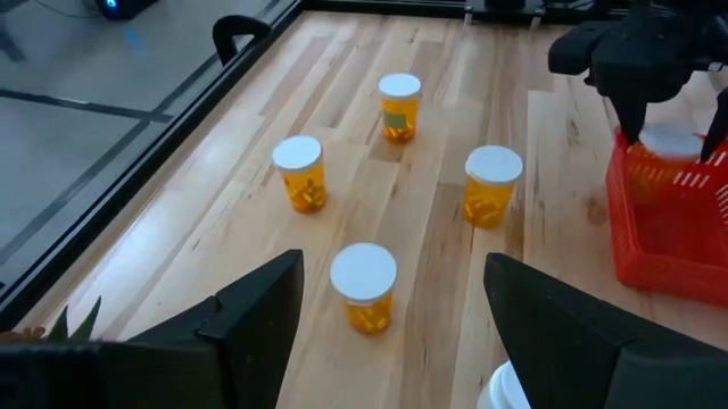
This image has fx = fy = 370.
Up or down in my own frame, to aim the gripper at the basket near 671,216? down
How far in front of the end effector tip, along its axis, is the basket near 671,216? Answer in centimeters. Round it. 22
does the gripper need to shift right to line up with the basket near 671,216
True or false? True.
